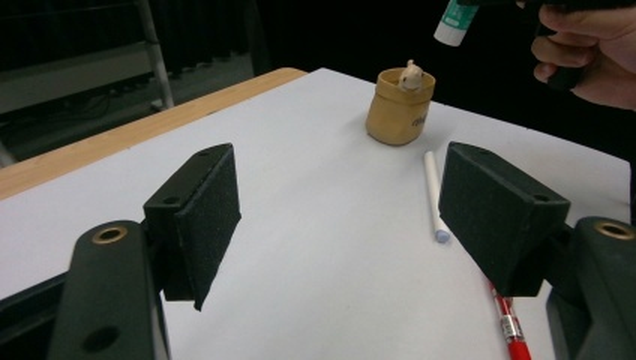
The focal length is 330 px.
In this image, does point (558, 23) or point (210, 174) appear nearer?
point (210, 174)

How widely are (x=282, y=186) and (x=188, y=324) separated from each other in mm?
166

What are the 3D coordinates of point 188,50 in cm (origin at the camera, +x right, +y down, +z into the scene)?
(-92.4, -92.7, 231.1)

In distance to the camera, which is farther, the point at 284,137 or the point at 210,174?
the point at 284,137

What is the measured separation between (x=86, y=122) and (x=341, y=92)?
181.2 cm

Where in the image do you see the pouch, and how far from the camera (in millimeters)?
[399,108], 398 millimeters

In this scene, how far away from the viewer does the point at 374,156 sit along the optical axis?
406 mm

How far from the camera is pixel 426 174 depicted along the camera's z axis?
373 mm

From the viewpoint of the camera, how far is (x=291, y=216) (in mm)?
318

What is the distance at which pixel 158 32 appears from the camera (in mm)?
2099

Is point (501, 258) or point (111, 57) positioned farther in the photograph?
point (111, 57)

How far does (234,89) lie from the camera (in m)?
0.60

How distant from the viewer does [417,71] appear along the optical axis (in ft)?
1.21

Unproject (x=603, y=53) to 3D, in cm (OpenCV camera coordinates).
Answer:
(23.6, -10.5, 26.7)

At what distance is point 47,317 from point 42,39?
85.68 inches

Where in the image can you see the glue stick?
(455, 20)

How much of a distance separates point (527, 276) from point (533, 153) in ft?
1.36

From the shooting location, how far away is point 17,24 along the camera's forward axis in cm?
152.7

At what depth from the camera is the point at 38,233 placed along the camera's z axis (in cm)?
28.7
